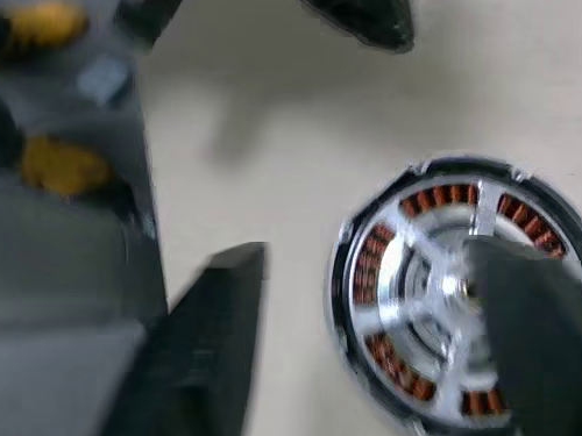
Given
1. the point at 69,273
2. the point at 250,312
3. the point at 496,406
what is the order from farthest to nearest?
the point at 69,273
the point at 496,406
the point at 250,312

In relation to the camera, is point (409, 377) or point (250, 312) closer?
point (250, 312)

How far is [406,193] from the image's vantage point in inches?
6.60

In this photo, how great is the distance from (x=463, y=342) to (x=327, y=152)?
0.09 m

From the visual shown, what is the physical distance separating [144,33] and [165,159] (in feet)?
0.21

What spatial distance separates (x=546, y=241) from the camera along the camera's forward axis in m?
0.16

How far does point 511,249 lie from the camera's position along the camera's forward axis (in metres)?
0.09

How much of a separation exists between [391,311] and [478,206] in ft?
0.16

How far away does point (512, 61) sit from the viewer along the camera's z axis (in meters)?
0.19

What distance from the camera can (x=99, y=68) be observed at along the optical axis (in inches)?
34.64

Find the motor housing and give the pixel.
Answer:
(466, 295)

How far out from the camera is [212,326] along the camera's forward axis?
71 mm

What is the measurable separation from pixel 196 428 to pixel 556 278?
0.205ft

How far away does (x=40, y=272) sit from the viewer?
27.6cm

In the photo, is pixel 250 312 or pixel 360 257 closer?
pixel 250 312

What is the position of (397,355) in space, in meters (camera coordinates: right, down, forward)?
(0.037, 0.047, 0.157)

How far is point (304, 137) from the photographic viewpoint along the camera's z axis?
185 millimetres

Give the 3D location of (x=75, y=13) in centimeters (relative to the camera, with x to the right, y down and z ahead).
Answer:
(-41.2, -39.2, 88.3)
